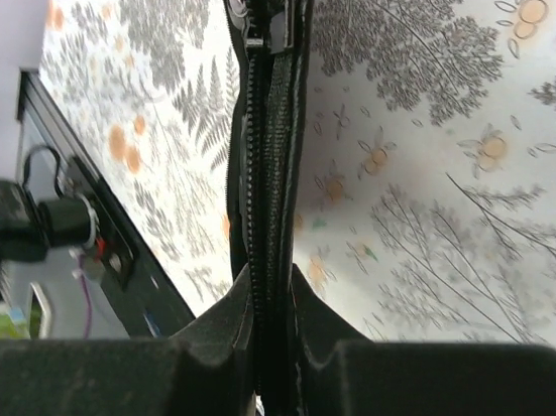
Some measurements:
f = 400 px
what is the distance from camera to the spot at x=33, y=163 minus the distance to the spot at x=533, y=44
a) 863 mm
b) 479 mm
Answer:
b
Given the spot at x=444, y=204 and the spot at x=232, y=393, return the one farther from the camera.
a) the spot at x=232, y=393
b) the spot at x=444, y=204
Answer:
b
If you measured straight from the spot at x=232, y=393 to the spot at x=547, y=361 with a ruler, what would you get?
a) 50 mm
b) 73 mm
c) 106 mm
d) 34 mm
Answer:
d
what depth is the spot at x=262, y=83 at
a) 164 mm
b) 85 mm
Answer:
b
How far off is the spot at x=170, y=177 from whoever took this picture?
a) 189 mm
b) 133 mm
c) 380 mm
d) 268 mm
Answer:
c
